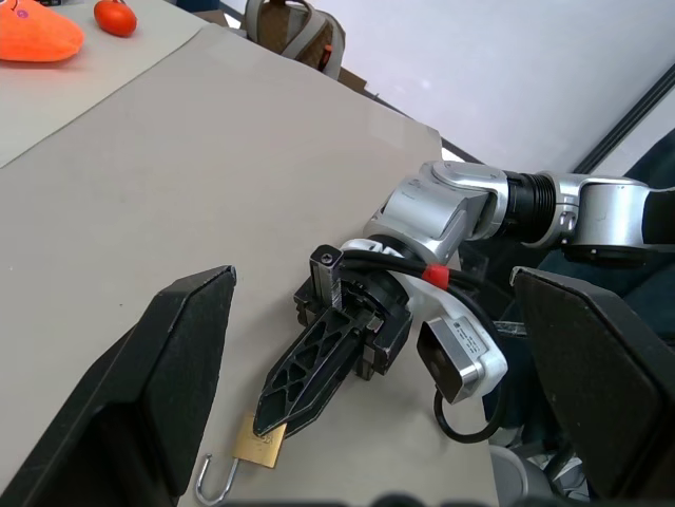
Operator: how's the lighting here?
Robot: bright and fairly even
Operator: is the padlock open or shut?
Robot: open
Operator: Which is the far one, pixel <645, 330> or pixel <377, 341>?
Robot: Pixel <377, 341>
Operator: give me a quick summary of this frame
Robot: A silver robot arm with a black gripper reaches over a beige tabletop and holds a brass padlock, with black gripper fingers in the foreground on both sides.
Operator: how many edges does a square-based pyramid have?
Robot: 8 edges
